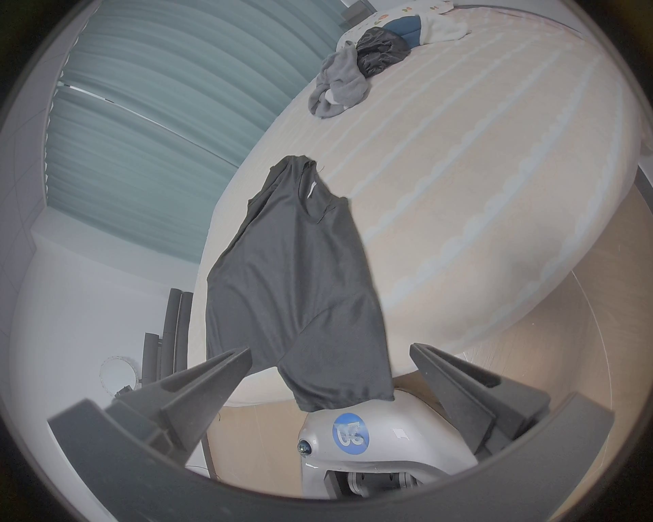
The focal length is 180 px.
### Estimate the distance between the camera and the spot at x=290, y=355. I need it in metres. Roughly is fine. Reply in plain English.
Looking through the camera, the spot at x=290, y=355 is about 0.21 m away.

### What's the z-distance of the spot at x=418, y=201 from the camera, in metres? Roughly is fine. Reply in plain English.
The photo places the spot at x=418, y=201 at a depth of 0.17 m.

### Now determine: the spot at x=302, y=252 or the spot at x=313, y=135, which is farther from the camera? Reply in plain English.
Between the spot at x=302, y=252 and the spot at x=313, y=135, the object deeper in the scene is the spot at x=313, y=135.

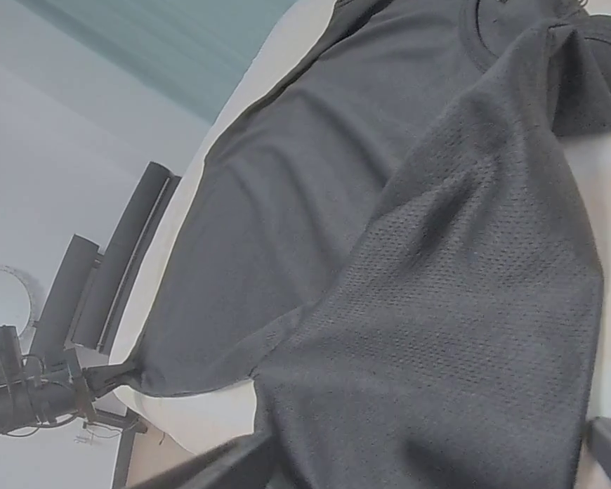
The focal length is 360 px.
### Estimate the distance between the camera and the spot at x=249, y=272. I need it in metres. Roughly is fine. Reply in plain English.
Looking through the camera, the spot at x=249, y=272 is about 0.28 m away.

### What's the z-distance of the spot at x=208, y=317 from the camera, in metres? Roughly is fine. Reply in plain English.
The photo places the spot at x=208, y=317 at a depth of 0.32 m.

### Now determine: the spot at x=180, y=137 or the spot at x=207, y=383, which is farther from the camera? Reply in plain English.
Between the spot at x=180, y=137 and the spot at x=207, y=383, the object deeper in the scene is the spot at x=180, y=137.

